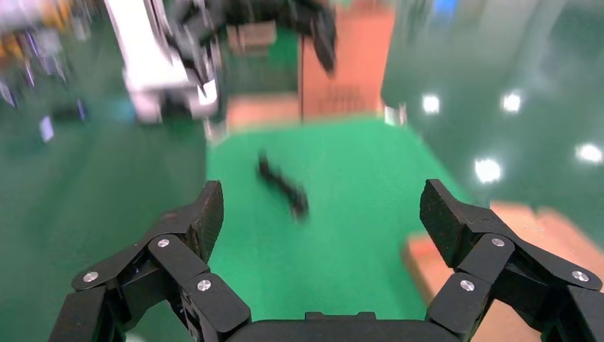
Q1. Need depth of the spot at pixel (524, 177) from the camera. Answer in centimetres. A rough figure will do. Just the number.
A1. 152

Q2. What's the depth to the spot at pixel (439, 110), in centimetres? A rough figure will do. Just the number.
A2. 189

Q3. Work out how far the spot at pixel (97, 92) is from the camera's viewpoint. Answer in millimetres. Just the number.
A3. 2232

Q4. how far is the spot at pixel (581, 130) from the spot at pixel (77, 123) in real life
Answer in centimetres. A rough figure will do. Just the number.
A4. 309

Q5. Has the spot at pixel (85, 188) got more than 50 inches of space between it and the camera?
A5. yes

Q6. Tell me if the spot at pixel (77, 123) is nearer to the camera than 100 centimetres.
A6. no

